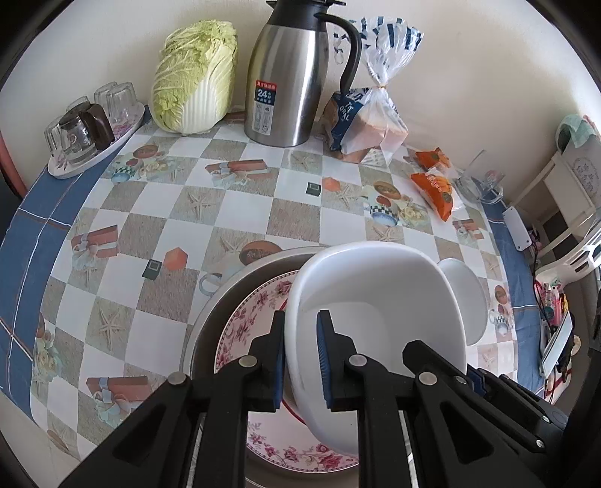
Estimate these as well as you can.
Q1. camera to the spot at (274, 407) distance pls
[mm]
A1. about 66 millimeters

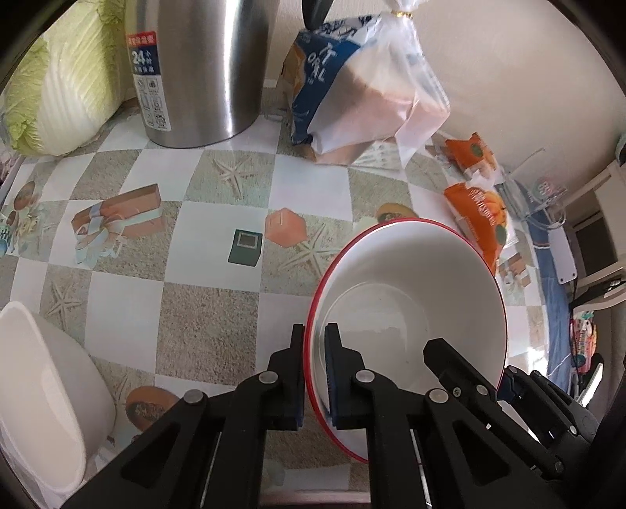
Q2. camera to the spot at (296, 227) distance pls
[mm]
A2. about 174 millimeters

